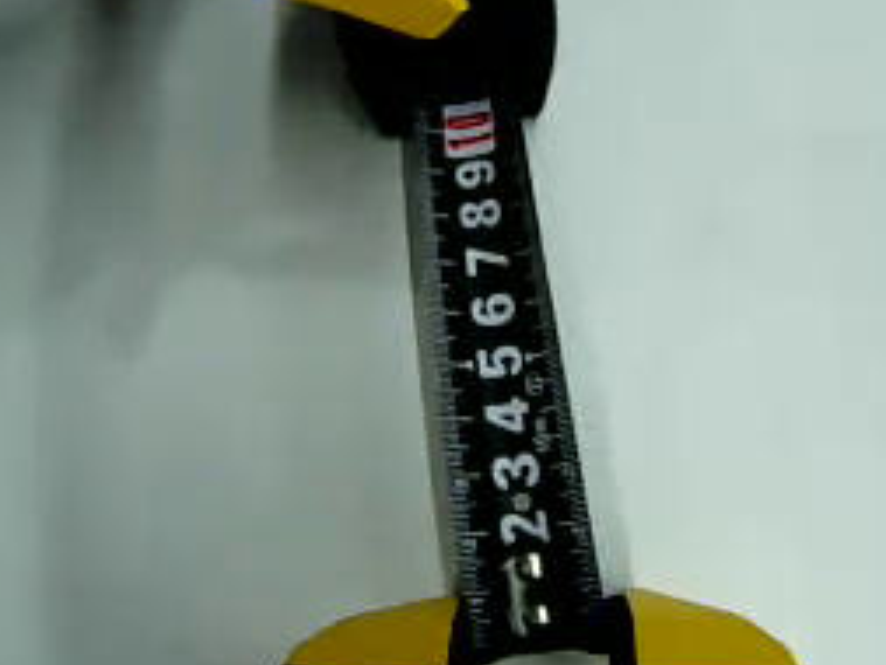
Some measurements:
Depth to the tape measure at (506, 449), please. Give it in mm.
Approx. 116 millimeters.

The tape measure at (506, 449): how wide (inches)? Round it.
Approx. 1 inch.

